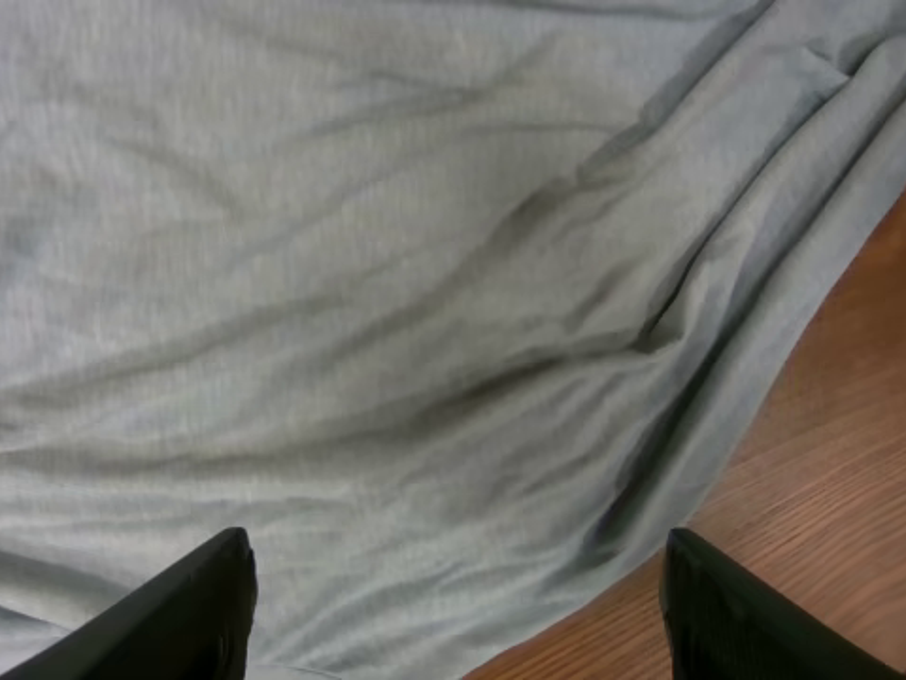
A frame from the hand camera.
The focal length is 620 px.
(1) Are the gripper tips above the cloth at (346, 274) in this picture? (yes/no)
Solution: No.
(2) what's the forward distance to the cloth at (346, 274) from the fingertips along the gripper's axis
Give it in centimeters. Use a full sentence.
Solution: Depth-wise, along the approach, the cloth at (346, 274) lies in front of the fingers by 12.7 cm.
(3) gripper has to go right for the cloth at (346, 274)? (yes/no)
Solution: No.
